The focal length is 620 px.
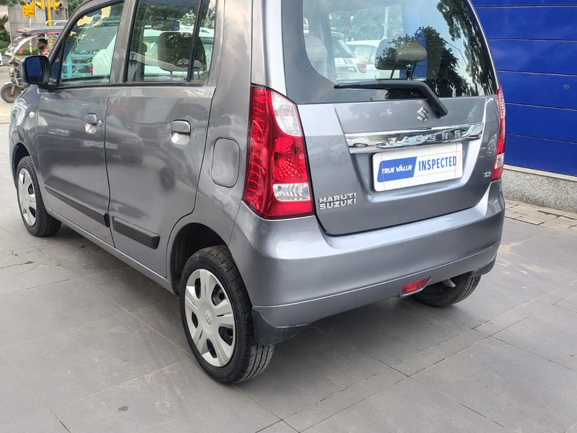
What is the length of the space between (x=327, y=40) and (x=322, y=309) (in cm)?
110

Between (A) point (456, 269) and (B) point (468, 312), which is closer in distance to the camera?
(A) point (456, 269)

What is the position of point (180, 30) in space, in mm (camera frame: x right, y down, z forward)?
(-509, -876, 2920)

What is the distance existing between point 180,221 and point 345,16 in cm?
117

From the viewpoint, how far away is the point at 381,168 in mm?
2600

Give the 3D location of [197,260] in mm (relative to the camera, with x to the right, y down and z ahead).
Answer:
(-409, 196, 2818)

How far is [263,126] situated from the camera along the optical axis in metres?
2.38

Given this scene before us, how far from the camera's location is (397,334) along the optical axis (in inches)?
135

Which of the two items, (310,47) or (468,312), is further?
(468,312)

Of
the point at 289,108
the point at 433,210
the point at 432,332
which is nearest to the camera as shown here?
the point at 289,108

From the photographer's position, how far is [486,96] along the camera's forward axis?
3044mm

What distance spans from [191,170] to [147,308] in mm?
1297

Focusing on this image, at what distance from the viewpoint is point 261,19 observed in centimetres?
242

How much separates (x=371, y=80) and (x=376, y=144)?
0.88ft

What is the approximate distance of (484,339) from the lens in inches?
132

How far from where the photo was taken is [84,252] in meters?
4.66

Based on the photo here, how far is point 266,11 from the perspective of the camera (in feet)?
7.93

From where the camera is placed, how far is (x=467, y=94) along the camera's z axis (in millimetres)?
2930

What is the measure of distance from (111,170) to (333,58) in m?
1.53

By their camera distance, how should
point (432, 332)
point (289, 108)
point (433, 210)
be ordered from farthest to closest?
point (432, 332)
point (433, 210)
point (289, 108)

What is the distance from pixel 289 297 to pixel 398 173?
72 cm

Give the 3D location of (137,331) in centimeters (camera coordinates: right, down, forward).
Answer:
(-82, 63, 342)

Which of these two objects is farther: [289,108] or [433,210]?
[433,210]
